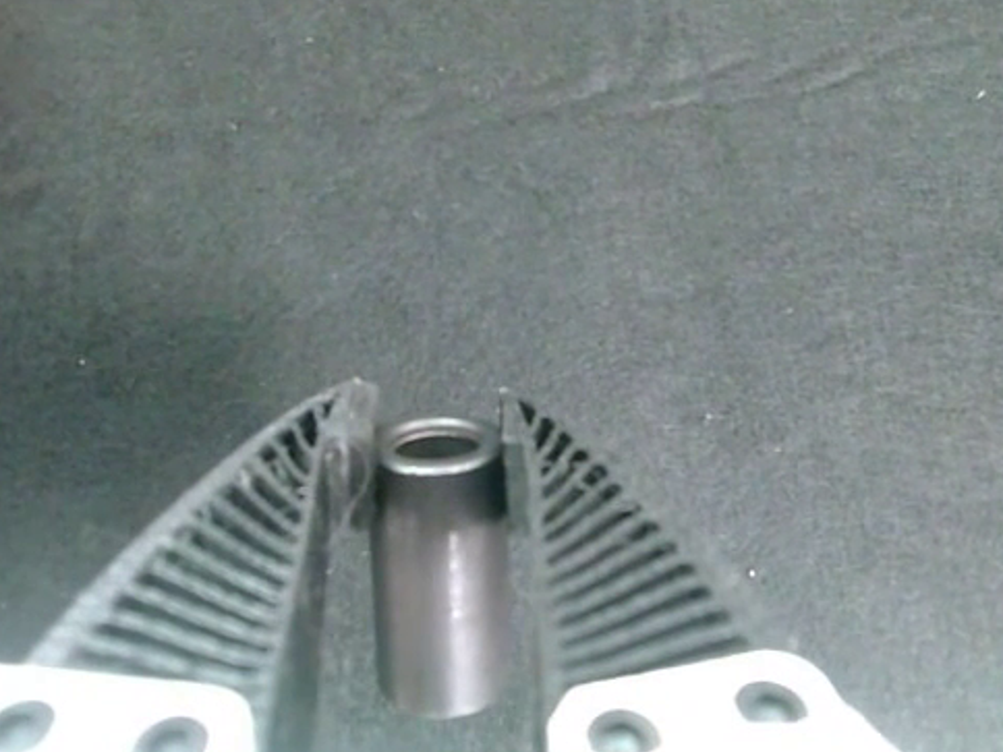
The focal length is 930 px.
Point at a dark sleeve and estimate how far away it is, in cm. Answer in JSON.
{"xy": [436, 570], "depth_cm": 12.6}
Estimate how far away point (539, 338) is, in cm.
21.2
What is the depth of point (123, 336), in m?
0.21
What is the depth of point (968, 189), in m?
0.22
